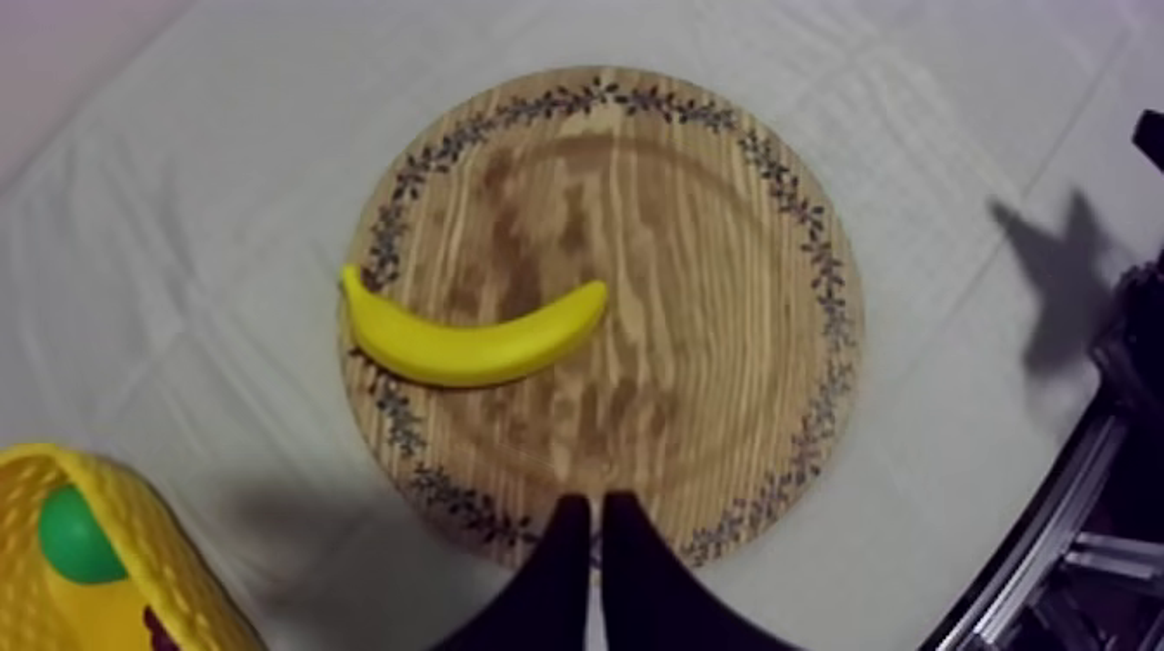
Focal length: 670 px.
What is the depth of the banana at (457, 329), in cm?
36.0
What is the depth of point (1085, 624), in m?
0.338
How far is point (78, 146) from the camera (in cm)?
38.1
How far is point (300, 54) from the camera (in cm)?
39.0
